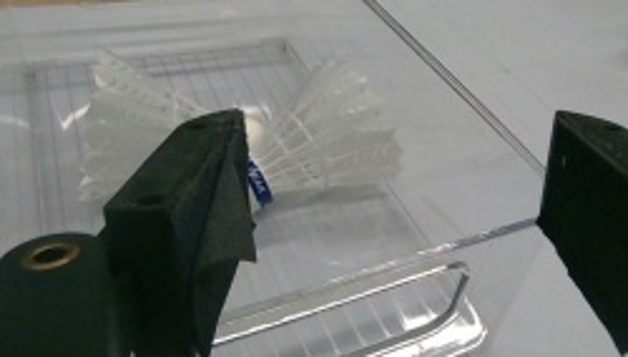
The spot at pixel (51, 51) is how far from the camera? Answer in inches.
13 inches
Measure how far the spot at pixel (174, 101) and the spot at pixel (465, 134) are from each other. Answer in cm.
12 centimetres
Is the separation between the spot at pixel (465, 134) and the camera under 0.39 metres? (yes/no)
yes
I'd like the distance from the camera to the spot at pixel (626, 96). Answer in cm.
36 centimetres
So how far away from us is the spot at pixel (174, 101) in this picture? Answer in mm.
238 millimetres
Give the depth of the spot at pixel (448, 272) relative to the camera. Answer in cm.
15 centimetres
